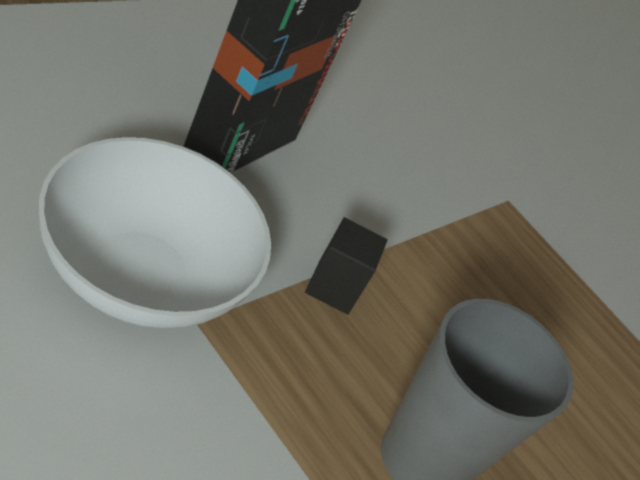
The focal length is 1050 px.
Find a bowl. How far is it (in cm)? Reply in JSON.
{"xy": [152, 232], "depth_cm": 68.3}
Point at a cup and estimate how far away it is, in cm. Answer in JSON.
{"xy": [495, 371], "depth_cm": 62.4}
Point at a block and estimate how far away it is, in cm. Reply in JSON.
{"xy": [346, 266], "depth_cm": 67.4}
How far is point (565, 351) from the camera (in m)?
0.756
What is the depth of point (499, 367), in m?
0.621
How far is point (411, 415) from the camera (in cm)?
59.4
